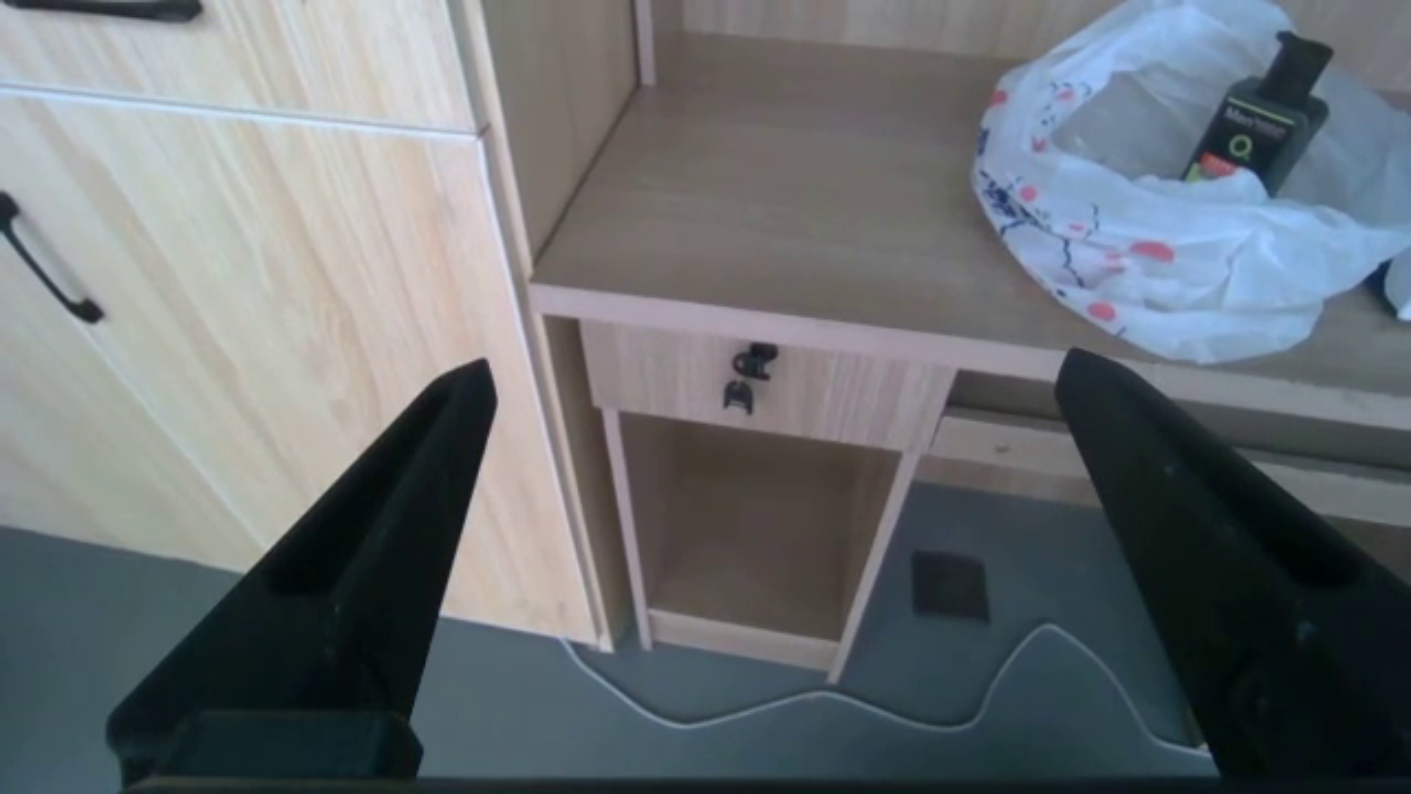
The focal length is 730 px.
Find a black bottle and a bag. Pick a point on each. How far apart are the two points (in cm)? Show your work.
Black bottle: pixel (1271, 117), depth ≈ 53.1 cm
Bag: pixel (1202, 265), depth ≈ 47.7 cm
Offset across the image ≈ 15.0 cm
Depth offset = 53.1 − 47.7 = 5.4 cm
Total distance = √(offset across the image² + depth offset²) = √(15.0² + 5.4²) = 15.9 cm
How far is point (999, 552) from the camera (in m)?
1.157
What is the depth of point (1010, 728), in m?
1.005
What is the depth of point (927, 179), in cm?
62.8
